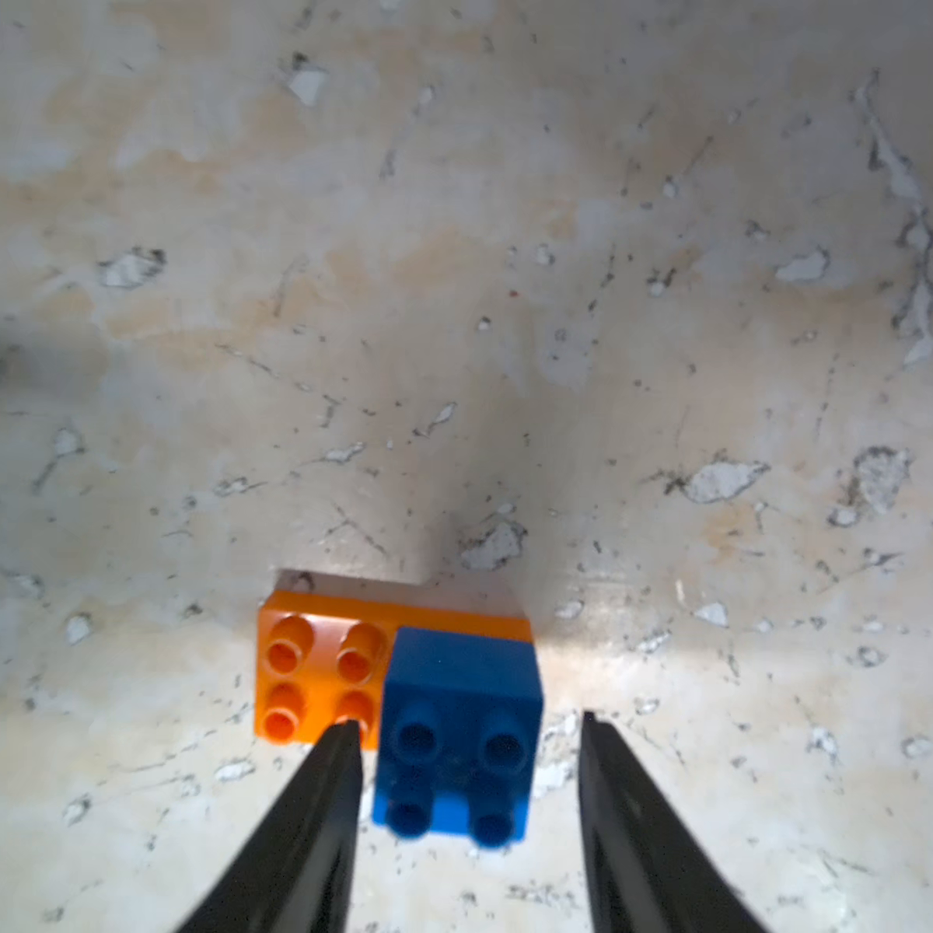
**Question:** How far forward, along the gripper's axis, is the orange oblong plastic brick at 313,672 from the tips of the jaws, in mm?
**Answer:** 20 mm.

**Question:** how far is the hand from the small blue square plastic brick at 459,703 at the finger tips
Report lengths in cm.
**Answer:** 1.1 cm.

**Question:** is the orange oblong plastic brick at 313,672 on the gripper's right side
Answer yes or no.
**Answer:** No.

